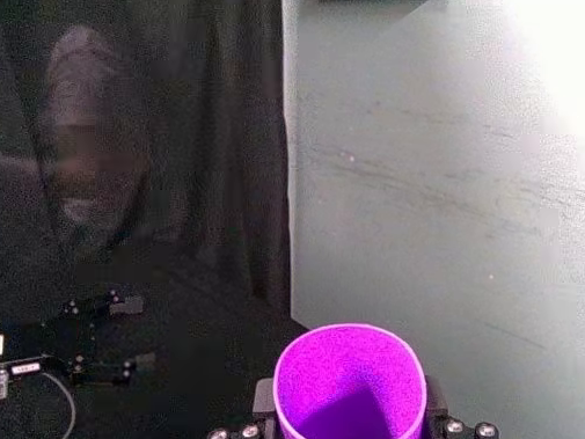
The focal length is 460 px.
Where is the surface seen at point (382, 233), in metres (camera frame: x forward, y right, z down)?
(0.883, 0.177, 0.027)

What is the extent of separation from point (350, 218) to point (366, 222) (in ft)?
0.138

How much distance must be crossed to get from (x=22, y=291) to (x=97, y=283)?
0.118 meters

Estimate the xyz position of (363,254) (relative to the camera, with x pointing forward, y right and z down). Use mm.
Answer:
(935, 146, 72)

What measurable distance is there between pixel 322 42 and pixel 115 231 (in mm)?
547

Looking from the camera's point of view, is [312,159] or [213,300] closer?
[213,300]

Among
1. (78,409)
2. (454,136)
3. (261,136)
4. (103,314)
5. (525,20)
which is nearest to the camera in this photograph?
(103,314)

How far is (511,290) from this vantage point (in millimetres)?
713

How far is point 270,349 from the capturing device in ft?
2.028

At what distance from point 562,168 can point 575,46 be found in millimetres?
160

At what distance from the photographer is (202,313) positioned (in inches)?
27.57

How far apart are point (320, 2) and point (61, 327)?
2.364ft

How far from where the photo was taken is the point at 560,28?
0.582 metres

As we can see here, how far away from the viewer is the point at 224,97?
3.012ft

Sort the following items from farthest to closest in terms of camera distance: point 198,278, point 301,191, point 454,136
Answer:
point 301,191, point 198,278, point 454,136

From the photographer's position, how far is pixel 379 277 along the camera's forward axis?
91.7 centimetres

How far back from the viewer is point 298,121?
38.87 inches

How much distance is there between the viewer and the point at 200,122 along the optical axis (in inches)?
36.23

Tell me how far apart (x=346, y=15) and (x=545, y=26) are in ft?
1.164

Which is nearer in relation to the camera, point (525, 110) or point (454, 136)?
point (525, 110)

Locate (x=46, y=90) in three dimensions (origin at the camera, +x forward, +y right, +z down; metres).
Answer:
(0.779, -0.407, -0.214)

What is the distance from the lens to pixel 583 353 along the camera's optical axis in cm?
65.1
